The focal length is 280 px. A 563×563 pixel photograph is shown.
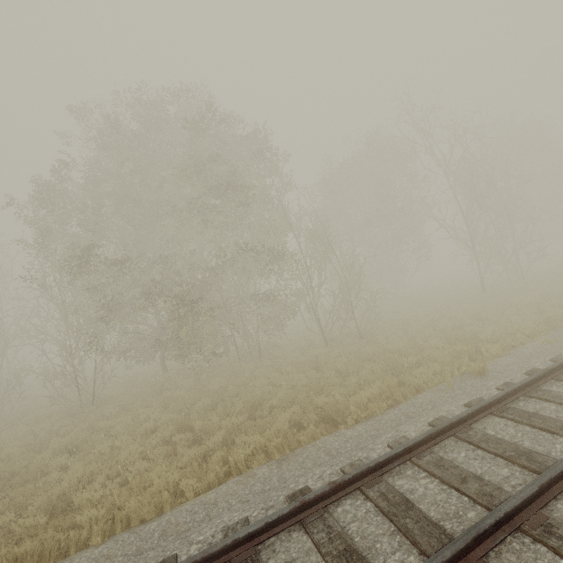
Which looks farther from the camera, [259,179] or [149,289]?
[149,289]

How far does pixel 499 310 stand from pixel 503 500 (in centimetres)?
1393

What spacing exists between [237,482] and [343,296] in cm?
1053

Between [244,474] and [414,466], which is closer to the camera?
[414,466]

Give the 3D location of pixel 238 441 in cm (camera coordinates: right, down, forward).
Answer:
(-110, 410, 723)

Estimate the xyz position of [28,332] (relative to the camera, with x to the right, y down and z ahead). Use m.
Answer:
(-16.62, 3.38, 18.50)

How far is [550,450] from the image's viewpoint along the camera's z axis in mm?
4047

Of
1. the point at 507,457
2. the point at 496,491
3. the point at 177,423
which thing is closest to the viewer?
the point at 496,491

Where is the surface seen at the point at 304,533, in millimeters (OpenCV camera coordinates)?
(303, 3272, 3654)

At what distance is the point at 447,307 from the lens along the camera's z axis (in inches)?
725

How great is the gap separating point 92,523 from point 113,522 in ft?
1.51

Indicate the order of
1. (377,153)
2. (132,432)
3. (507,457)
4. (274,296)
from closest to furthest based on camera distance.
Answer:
(507,457) → (132,432) → (274,296) → (377,153)

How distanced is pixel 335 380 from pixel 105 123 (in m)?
15.5

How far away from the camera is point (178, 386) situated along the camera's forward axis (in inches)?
581

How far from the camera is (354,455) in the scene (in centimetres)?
501

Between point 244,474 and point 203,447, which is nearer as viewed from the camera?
point 244,474

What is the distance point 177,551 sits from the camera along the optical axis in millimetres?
3844

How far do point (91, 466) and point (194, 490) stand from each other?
3.54 meters

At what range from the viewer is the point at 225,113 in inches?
680

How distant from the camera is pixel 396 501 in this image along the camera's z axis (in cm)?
373

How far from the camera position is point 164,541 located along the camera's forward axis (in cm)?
427

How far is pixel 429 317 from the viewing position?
1563 centimetres
